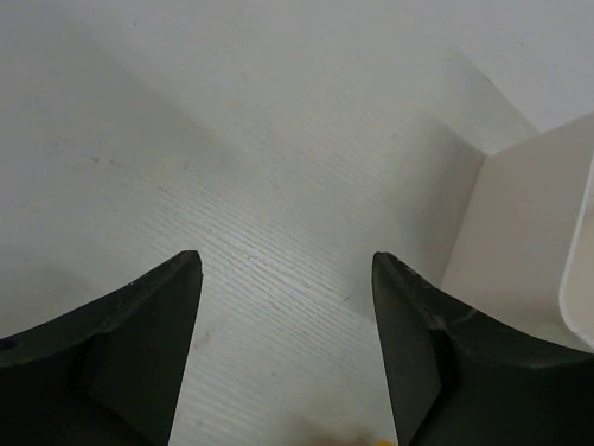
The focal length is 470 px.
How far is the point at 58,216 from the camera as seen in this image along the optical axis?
198 millimetres

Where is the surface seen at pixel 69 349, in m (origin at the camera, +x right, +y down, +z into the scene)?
(-0.035, 0.020, 0.073)

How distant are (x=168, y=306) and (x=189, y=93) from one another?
145 mm

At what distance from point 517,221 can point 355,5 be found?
168 millimetres

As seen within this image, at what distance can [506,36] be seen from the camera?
367mm

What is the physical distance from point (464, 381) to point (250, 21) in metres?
0.235

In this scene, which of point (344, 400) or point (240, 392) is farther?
point (344, 400)

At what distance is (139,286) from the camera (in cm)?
11.3

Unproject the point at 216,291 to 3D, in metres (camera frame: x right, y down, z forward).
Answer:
(-0.039, 0.033, 0.228)

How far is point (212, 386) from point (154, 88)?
5.71 inches

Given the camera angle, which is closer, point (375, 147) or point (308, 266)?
point (308, 266)

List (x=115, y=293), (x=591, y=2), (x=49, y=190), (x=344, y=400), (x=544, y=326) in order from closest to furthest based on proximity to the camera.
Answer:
(x=115, y=293) → (x=49, y=190) → (x=544, y=326) → (x=344, y=400) → (x=591, y=2)

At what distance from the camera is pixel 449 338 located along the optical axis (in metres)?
0.079

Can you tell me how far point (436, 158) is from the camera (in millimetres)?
312

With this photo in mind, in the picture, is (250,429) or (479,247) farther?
(479,247)

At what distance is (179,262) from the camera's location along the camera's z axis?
13.3 cm

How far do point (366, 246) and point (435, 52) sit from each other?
0.154 meters

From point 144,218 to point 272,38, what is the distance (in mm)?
124

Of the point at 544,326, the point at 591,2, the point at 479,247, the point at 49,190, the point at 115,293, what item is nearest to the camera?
the point at 115,293

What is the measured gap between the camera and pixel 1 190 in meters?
0.189

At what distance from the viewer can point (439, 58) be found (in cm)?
32.4

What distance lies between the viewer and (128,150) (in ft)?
0.705

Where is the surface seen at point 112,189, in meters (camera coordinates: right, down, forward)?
(-0.083, -0.015, 0.210)
